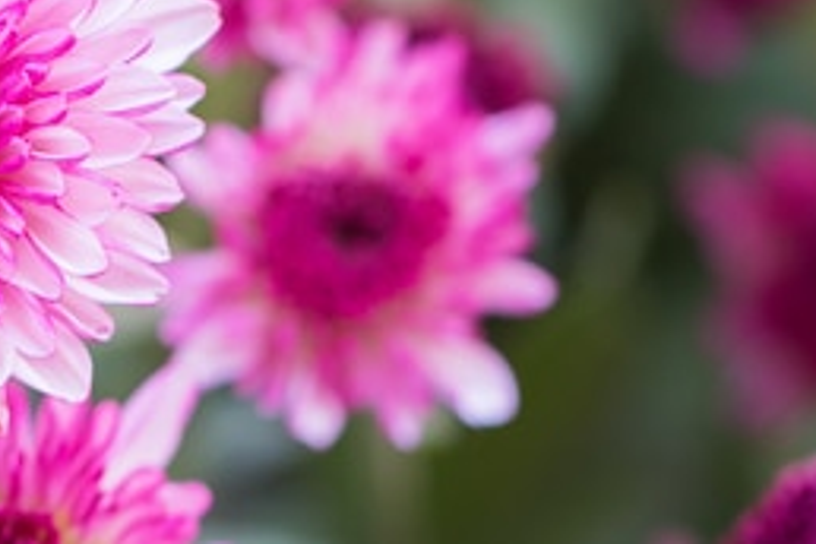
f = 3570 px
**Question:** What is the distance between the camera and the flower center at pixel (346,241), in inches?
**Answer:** 14.1

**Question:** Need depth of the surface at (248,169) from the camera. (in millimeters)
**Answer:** 359

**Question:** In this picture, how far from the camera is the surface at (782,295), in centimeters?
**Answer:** 50.6

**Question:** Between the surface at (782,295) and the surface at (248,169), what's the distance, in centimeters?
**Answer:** 16.5

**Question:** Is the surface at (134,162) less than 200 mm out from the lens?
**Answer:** nope

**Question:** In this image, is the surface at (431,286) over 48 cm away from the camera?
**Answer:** nope

